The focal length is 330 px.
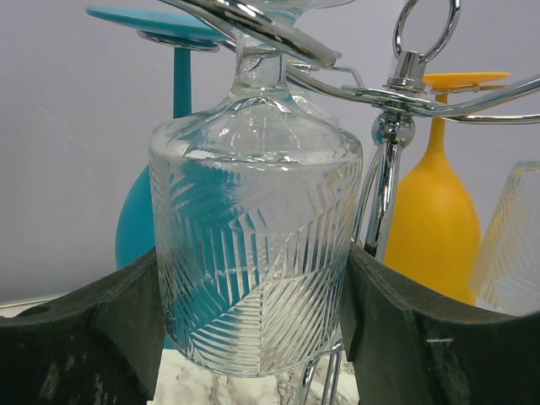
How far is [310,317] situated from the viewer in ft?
0.354

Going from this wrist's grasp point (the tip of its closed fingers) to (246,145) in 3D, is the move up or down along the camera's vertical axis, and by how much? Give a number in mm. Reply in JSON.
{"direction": "up", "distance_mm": 36}

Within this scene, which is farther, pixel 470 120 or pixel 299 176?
pixel 470 120

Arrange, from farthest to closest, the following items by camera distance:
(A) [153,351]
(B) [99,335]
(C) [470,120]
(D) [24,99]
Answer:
(D) [24,99] → (C) [470,120] → (A) [153,351] → (B) [99,335]

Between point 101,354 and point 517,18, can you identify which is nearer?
point 101,354

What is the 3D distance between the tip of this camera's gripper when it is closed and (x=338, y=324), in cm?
4.7

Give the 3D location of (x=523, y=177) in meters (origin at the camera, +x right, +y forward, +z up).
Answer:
(0.129, 0.168, 0.014)

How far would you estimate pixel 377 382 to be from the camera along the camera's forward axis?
96mm

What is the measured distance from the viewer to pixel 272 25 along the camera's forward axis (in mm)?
95

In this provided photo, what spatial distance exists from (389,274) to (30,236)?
0.506 meters

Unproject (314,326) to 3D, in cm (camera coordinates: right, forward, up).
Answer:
(1.4, 11.0, -4.1)

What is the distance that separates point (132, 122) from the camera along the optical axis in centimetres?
45.6

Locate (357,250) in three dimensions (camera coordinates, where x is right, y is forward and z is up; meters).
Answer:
(0.033, 0.127, -0.017)

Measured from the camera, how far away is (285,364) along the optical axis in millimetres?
109

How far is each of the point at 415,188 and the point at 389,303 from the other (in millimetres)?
160

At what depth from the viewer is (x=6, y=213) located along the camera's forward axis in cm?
42.5

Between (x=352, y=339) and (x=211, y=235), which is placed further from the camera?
(x=352, y=339)

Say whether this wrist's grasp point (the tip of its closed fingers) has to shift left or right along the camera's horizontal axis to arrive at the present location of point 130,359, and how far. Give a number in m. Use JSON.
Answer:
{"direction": "left", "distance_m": 0.036}

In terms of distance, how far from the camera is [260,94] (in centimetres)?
10.0

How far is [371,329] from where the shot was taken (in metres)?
0.101

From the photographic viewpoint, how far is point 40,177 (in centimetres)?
42.7

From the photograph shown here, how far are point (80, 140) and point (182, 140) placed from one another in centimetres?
41.5

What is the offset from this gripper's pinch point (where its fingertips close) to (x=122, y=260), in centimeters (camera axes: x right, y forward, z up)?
(-8.1, 4.1, -1.2)

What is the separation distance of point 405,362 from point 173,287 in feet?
0.227

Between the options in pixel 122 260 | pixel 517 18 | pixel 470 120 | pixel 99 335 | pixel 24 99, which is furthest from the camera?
pixel 517 18

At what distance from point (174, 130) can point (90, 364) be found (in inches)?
2.53
